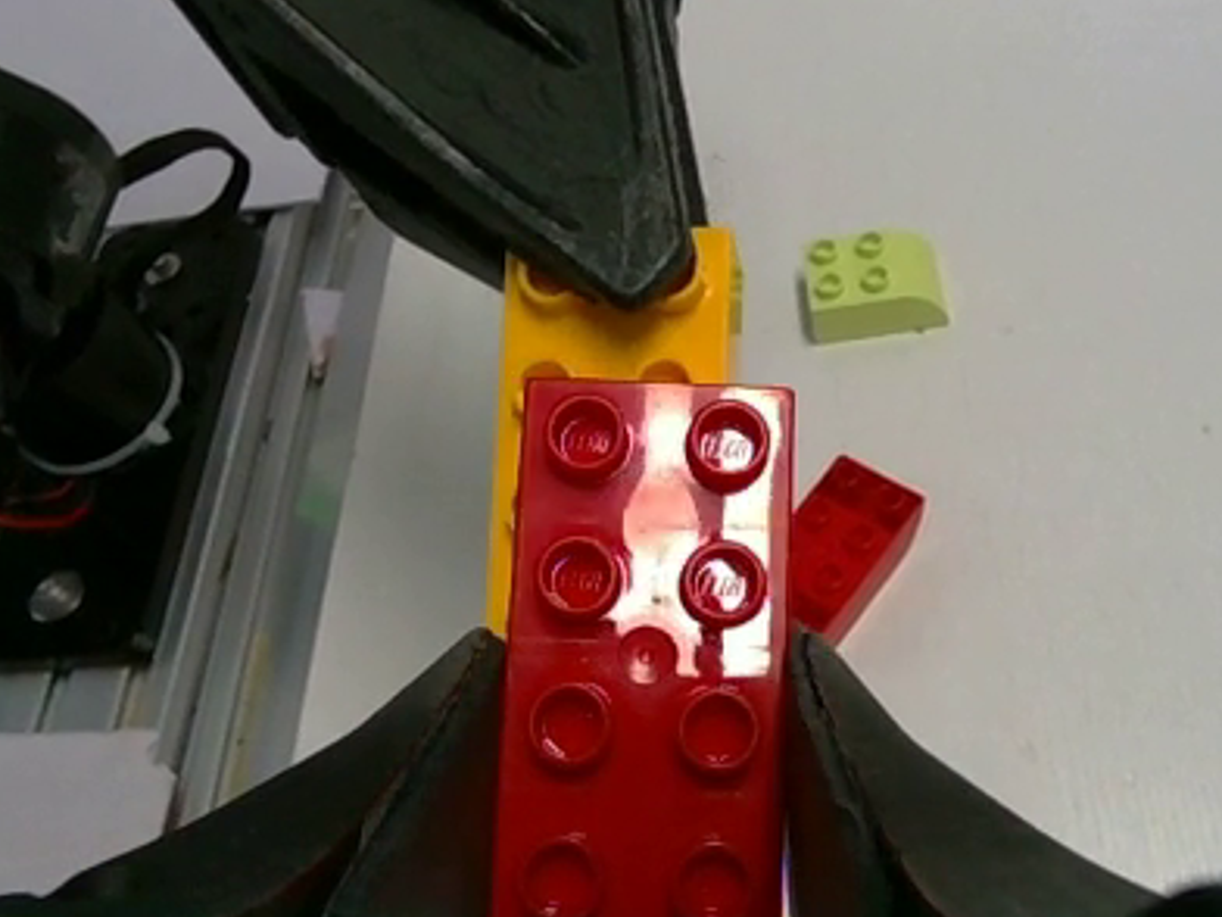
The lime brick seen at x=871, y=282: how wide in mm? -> about 49 mm
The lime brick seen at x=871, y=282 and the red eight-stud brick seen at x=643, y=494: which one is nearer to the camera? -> the red eight-stud brick
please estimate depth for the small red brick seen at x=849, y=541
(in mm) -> about 369 mm
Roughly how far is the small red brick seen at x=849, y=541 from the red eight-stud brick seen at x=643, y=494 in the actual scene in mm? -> about 235 mm
